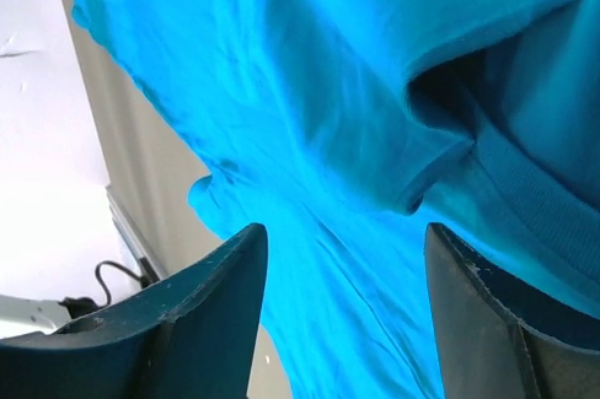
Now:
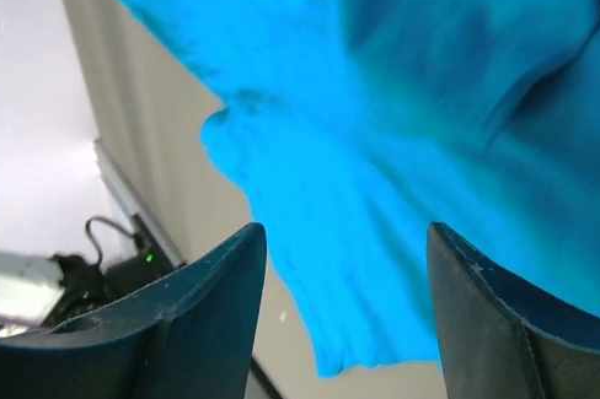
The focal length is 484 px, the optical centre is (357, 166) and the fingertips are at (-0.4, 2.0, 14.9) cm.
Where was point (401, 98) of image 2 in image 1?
[337, 181]
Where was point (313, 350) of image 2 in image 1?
[291, 392]
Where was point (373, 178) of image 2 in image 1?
[325, 243]
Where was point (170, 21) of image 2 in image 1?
[164, 94]
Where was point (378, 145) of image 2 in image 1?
[325, 216]
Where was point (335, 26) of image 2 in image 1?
[286, 122]
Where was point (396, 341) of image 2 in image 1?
[353, 386]
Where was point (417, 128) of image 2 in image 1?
[352, 204]
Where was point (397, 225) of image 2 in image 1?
[345, 284]
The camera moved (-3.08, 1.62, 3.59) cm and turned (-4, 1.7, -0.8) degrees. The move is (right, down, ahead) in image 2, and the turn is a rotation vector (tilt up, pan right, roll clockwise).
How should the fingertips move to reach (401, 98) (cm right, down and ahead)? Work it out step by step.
In image 1: (337, 181)
Lens distortion: small
Corrected for the turn = (337, 181) rotated by (4, -1.7, 0.8) degrees = (323, 147)
Shift in x = 323 − 401 = -78 px
Pixels from centre = 323 − 357 = -34 px
Depth = (focal length × move right − pixels from centre × move ahead) ÷ shift = (484 × (-3.08) − (-34) × 3.59) ÷ (-78) = (-1490.72 − (-122.06)) ÷ (-78) = -1368.66 ÷ (-78) = 17.5 cm
Right of the camera = (x − centre x) × depth ÷ focal length = (401 − 357) × 17.5 ÷ 484 = 1.6 cm
Down from the camera = (y − centre y) × depth ÷ focal length = (98 − 166) × 17.5 ÷ 484 = -2.5 cm
Offset = (right, down, depth) − fingertips = (1.6, -2.5, 17.5) − (-0.4, 2.0, 14.9) = (2.0, -4.5, 2.6) cm
Between the fingers? no
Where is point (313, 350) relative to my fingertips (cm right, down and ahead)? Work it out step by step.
In image 1: (291, 392)
Lens distortion: small
Corrected for the turn = (291, 392) rotated by (4, -1.7, 0.8) degrees = (276, 352)
Shift in x = 276 − 313 = -37 px
Pixels from centre = 276 − 357 = -81 px
Depth = (focal length × move right − pixels from centre × move ahead) ÷ shift = (484 × (-3.08) − (-81) × 3.59) ÷ (-37) = (-1490.72 − (-290.79)) ÷ (-37) = -1199.93 ÷ (-37) = 32.4 cm
Right of the camera ≈ -3.0 cm
Down from the camera ≈ 12.5 cm
Offset = (right, down, depth) − fingertips = (-3.0, 12.5, 32.4) − (-0.4, 2.0, 14.9) = (-2.6, 10.5, 17.5) cm
Between the fingers? no
